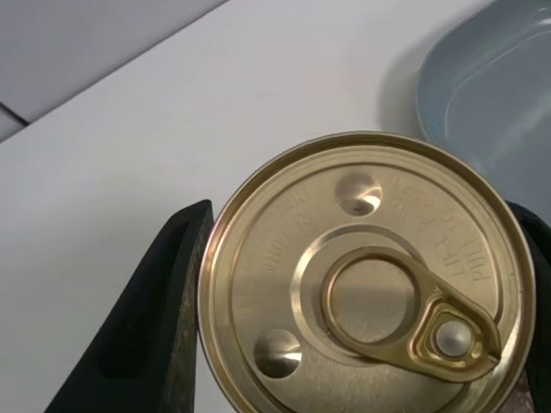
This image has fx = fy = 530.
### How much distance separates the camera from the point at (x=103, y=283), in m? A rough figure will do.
The point at (x=103, y=283) sits about 0.27 m away.

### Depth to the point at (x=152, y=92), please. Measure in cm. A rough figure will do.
Maybe 29 cm.

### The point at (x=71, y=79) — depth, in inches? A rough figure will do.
Roughly 11 in.

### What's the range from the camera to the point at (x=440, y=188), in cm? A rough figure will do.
10 cm or so.

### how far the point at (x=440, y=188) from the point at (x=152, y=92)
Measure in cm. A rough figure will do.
roughly 22 cm

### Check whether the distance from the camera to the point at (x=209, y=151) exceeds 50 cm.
No

